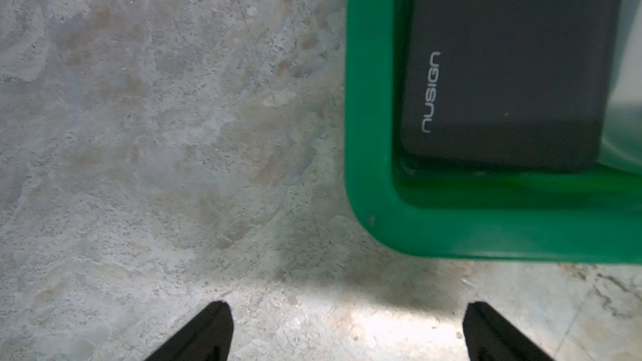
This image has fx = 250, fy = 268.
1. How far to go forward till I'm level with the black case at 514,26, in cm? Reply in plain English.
4.5 cm forward.
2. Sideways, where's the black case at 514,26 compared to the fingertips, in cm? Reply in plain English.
6.3 cm to the right or so.
